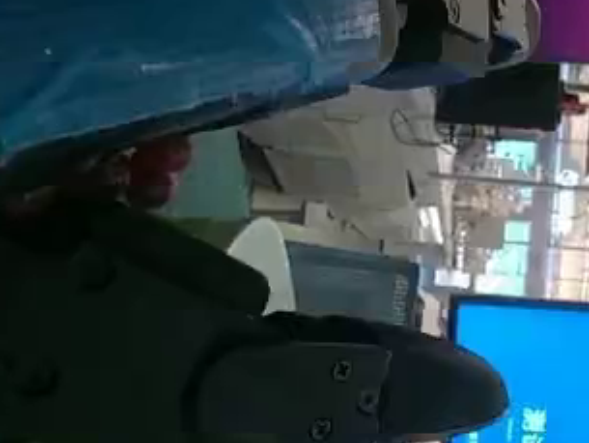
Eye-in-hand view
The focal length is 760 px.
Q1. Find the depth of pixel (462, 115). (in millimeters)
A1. ~2312 millimeters

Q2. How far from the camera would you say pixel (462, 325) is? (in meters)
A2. ~1.459 meters

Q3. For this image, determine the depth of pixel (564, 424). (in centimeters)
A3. ~138.4 centimeters

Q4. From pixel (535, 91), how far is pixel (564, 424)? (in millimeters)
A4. ~1176 millimeters

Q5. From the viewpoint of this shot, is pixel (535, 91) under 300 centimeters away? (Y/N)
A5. Y

